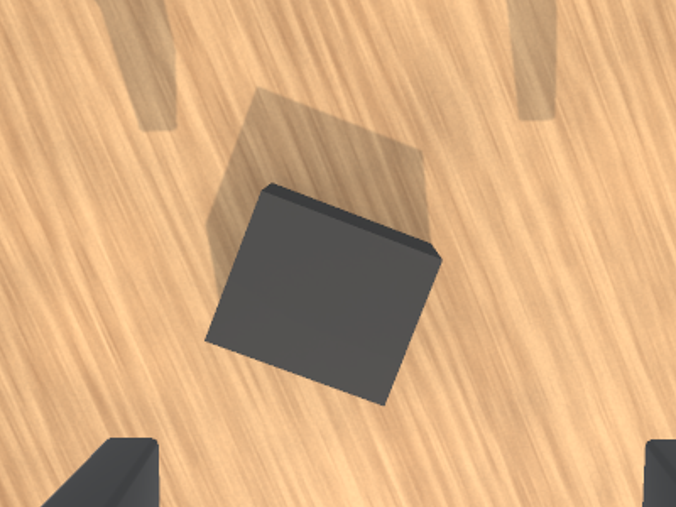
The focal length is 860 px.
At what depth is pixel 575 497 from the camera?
0.220 meters

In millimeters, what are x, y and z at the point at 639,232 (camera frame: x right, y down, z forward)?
(75, -5, 209)

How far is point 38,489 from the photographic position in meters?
0.221

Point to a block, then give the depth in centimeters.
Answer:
[325,294], 18.6 centimeters

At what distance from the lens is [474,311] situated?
0.698 feet

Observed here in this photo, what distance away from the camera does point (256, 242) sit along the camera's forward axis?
0.185m

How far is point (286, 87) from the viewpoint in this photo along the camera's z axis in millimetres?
205

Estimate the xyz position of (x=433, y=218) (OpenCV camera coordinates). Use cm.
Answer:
(2.4, -0.9, 21.0)

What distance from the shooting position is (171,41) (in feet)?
0.669

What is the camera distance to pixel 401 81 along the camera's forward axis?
0.205 metres

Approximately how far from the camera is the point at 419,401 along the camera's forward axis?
216 mm
